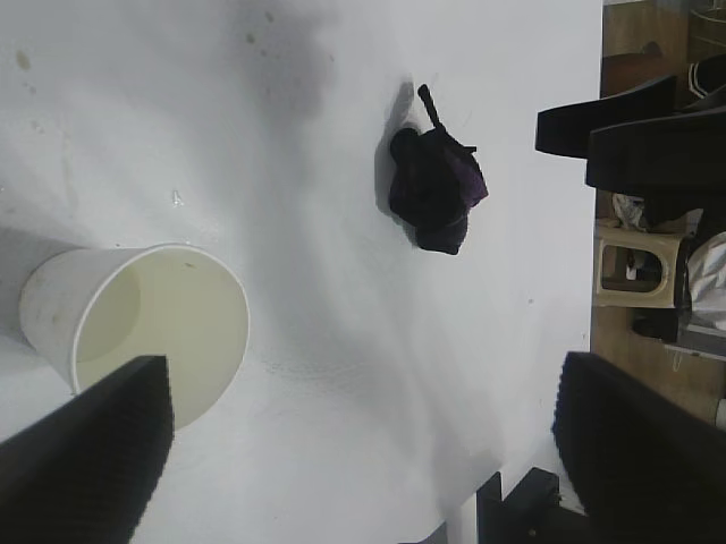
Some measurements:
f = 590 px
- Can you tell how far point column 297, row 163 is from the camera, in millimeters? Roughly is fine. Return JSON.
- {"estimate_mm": 346}
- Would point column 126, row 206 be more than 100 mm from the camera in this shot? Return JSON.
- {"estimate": true}
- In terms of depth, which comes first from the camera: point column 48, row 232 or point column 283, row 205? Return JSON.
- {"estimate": "point column 48, row 232"}
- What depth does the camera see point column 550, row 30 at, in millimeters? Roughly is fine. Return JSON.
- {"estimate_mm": 571}
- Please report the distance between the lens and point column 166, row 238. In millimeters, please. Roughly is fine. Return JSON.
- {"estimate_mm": 287}
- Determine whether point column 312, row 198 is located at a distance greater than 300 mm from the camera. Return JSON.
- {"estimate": true}
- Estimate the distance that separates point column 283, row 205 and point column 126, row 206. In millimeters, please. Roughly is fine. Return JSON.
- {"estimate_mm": 94}
